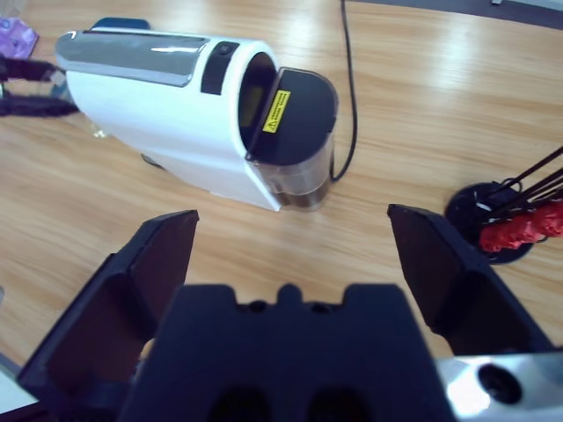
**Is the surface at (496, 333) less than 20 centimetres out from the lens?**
yes

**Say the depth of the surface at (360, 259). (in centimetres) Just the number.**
36.5

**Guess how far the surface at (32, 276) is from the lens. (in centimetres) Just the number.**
45.3

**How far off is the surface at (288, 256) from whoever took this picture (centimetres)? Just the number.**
38.4

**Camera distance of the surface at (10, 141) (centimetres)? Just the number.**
54.7

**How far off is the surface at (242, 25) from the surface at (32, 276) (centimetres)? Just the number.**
60.6

